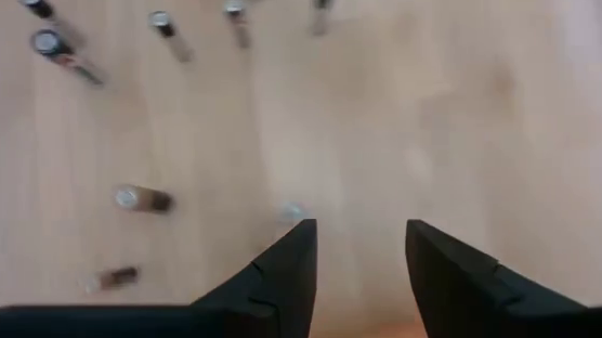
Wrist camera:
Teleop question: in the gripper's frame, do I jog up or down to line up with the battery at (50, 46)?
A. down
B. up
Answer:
B.
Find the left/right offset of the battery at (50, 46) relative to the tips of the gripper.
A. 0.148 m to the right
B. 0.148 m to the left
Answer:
B.
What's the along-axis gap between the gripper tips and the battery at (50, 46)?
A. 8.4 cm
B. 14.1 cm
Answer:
A.
